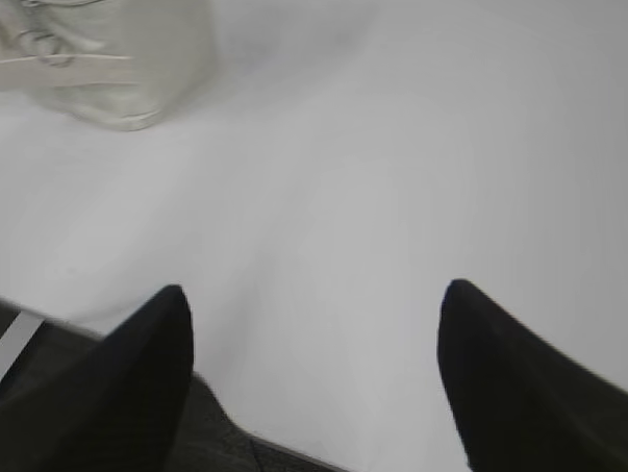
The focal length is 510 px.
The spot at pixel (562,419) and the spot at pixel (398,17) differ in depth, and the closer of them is the spot at pixel (562,419).
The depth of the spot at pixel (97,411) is 0.074m.
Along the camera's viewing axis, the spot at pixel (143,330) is 0.096m out.
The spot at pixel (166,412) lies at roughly 0.104m from the camera.
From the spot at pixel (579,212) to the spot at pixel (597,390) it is 0.337m.
